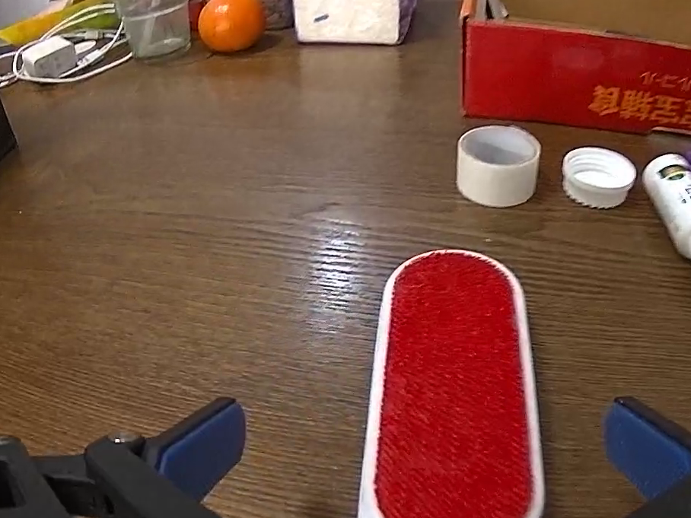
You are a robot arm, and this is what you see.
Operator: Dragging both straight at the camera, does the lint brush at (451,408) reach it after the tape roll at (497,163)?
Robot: no
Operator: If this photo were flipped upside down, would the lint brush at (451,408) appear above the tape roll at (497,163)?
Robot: yes
